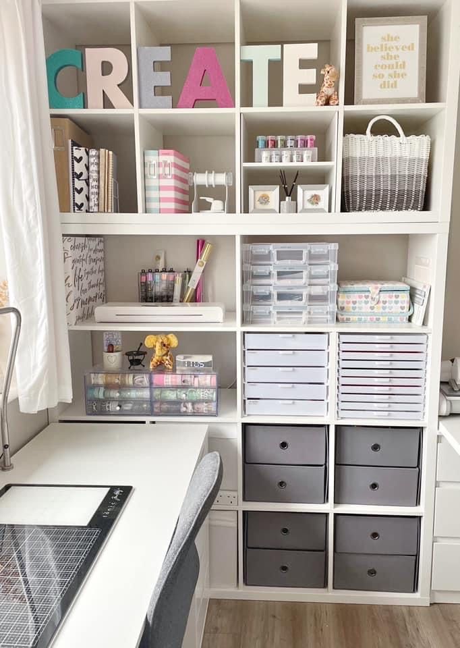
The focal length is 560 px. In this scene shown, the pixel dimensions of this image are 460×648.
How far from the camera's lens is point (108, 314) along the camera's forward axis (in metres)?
2.08

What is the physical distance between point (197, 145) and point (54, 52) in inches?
24.9

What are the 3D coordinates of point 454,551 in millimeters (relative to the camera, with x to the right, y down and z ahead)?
(851, 861, 2111)

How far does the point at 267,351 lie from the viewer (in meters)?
2.07

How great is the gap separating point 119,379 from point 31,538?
838 mm

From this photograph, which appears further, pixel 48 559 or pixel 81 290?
pixel 81 290

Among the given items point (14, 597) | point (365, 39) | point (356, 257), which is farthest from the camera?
point (356, 257)

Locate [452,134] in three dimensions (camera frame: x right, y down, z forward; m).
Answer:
(0.74, -0.63, 1.86)

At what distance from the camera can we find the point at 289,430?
2107 millimetres

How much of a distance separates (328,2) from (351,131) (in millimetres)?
485

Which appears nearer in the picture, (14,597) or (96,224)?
(14,597)

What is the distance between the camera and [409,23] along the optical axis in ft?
6.16

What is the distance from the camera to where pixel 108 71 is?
2.23 metres

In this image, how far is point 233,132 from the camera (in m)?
2.26

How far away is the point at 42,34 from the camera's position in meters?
1.82

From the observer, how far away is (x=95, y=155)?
2.01 meters

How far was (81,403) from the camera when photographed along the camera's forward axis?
228 cm

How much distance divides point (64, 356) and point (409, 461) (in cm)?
132

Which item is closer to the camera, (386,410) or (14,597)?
(14,597)

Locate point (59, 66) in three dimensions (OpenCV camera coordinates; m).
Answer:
(-0.60, -0.91, 1.96)

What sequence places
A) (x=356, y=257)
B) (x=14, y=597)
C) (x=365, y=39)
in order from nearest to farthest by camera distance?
(x=14, y=597), (x=365, y=39), (x=356, y=257)

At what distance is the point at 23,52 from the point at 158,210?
0.64 m

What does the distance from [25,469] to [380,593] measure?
1445 mm
